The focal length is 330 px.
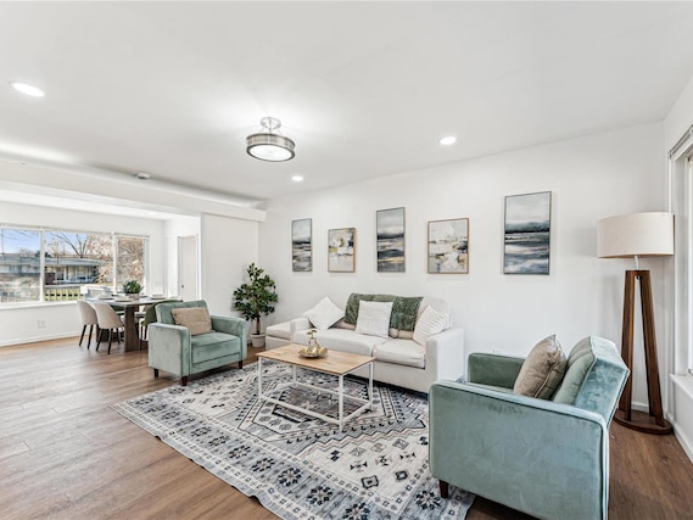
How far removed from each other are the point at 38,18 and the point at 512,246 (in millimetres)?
3909

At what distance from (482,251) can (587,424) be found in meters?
2.48

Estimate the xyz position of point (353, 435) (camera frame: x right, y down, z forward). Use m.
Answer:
(0.06, 1.35, 2.56)

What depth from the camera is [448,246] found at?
12.9ft

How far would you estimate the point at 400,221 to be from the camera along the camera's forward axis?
437cm

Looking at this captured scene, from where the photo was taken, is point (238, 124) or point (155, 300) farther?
point (155, 300)

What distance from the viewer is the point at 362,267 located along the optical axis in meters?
4.77

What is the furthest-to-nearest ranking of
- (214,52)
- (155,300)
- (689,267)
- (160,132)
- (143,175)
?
(155,300)
(143,175)
(160,132)
(689,267)
(214,52)

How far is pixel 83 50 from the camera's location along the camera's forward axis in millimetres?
1953

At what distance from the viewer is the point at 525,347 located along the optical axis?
3.41m

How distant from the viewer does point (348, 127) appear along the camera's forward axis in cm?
300

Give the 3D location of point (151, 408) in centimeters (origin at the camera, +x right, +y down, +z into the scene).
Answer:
(-177, 136, 311)

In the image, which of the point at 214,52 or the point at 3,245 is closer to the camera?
the point at 214,52

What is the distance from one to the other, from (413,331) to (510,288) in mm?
1177

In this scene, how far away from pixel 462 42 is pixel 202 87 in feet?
5.61

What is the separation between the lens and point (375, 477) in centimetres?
204

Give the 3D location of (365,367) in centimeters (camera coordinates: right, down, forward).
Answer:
(23, 120, 373)

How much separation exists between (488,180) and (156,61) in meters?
3.20

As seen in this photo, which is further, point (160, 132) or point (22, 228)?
point (22, 228)

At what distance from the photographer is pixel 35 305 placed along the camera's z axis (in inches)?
243

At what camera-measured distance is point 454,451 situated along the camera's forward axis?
1.73 m

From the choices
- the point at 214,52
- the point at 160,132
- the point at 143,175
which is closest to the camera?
the point at 214,52

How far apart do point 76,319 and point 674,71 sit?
894 cm
